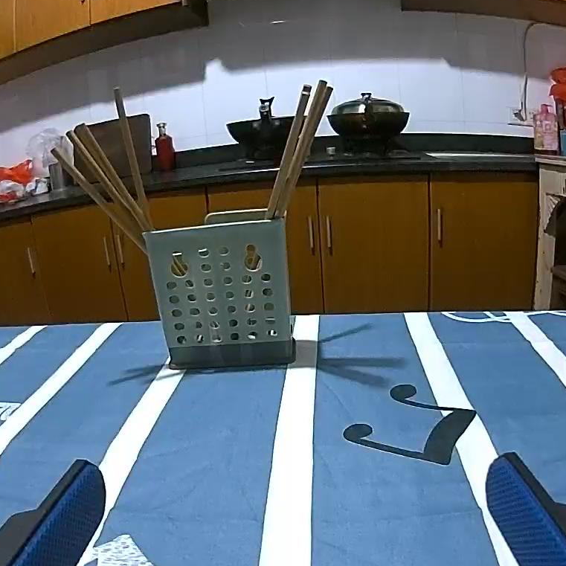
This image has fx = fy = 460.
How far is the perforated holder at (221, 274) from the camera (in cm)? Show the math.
Real size ≈ 12.9 cm
Edges: (156, 295), (288, 285)
Apparent size = √((288 - 156)² + (295 - 285)²) = 132 px
Distance from the camera = focal length × real size / apparent size = 460 × 12.9 / 132 = 45.0 cm
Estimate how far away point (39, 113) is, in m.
1.965
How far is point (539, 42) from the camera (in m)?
1.667
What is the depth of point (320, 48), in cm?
179.9
